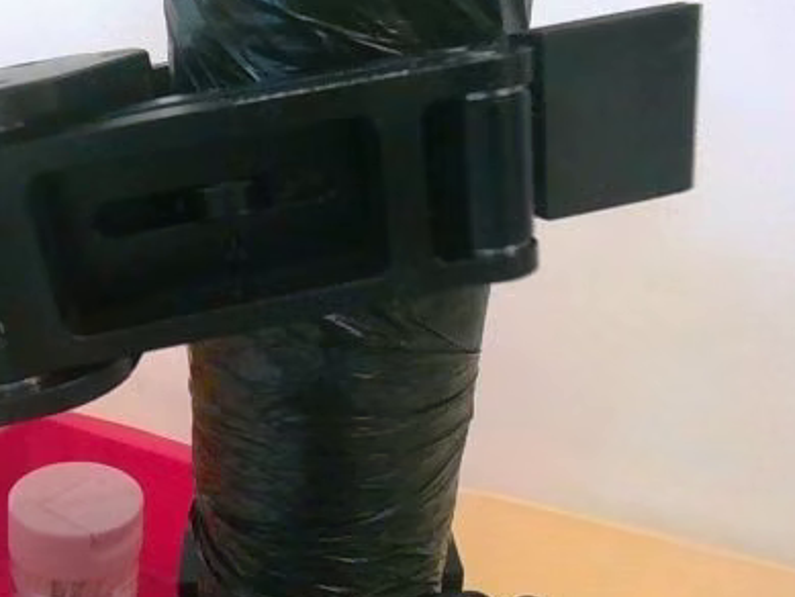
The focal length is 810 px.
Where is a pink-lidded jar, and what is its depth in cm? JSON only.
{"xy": [74, 512], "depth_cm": 29.2}
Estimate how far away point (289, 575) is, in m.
0.131
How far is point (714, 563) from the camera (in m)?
0.337
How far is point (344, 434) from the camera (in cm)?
11.7
